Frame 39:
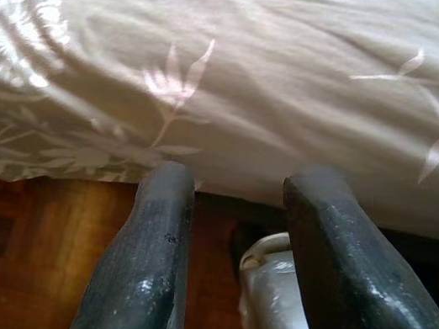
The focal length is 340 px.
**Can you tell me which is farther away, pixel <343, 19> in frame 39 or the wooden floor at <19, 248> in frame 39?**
the wooden floor at <19, 248> in frame 39

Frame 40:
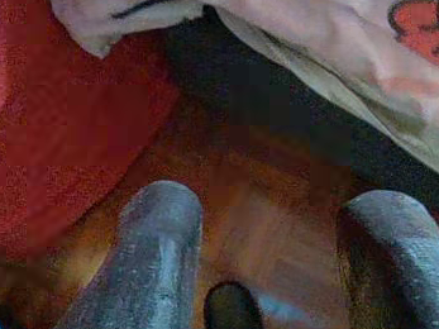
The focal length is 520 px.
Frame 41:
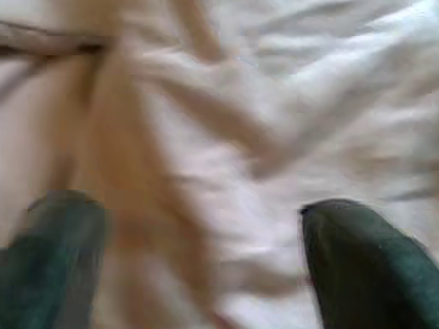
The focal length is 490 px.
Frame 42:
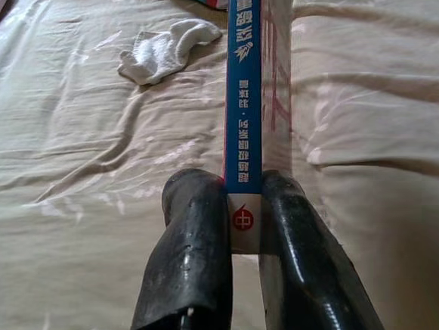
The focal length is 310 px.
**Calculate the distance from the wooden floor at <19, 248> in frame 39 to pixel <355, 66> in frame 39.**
722 mm

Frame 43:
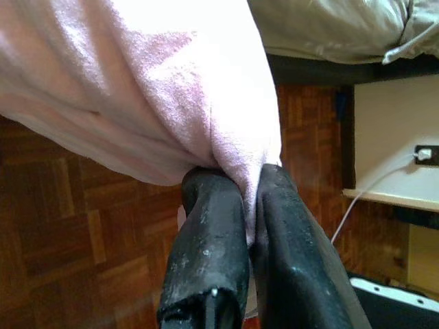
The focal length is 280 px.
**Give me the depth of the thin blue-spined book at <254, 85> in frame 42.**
95 mm

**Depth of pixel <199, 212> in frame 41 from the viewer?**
164 mm

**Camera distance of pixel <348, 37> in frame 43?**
623 mm

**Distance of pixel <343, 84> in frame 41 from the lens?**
194 mm

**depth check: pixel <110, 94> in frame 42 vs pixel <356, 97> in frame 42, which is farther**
pixel <110, 94> in frame 42

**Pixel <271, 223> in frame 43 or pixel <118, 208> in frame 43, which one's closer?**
pixel <271, 223> in frame 43

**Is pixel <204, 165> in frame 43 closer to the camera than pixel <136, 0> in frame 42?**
yes

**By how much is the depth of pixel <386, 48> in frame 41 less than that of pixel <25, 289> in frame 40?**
522 mm

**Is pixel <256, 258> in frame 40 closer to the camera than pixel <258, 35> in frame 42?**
no

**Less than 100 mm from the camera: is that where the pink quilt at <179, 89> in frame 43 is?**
yes

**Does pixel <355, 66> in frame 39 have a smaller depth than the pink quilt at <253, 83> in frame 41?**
no

